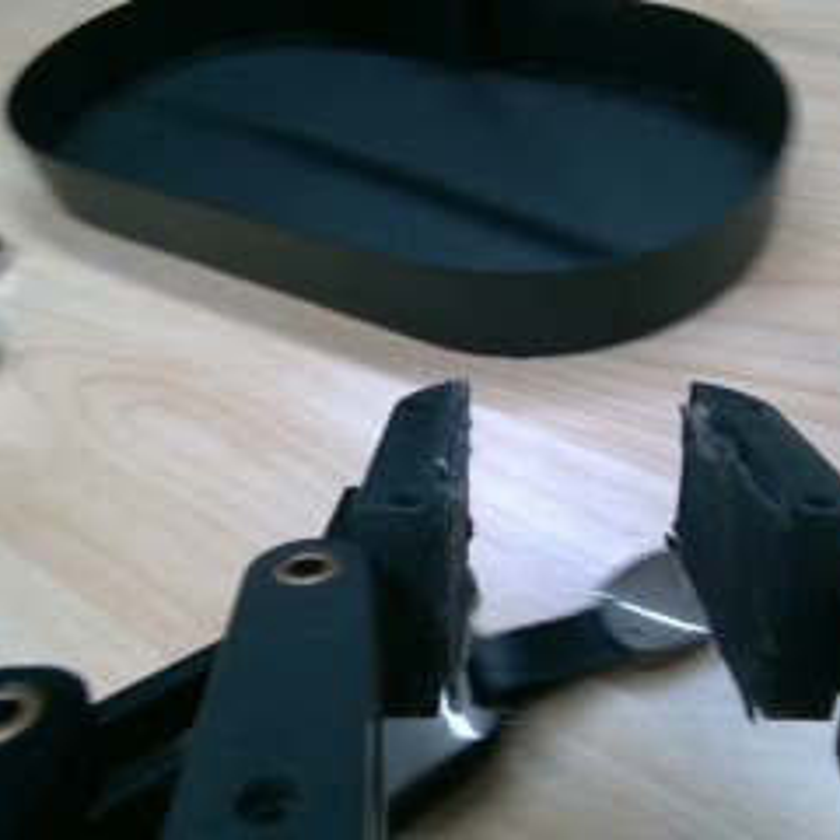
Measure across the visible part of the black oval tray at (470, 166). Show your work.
Real size ≈ 24.4 cm
Edge pixels: (47, 178), (771, 178)
Size in pixels = 771 - 47 = 724 px
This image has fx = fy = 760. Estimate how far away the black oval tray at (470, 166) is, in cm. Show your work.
Depth = focal length · real size / size in pixels = 760 · 24.4 / 724 = 25.6 cm
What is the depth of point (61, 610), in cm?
17.3
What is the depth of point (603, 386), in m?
0.20
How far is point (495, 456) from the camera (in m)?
0.19
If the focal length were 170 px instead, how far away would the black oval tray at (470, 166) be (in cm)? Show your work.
Depth = focal length · real size / size in pixels = 170 · 24.4 / 724 = 5.7 cm
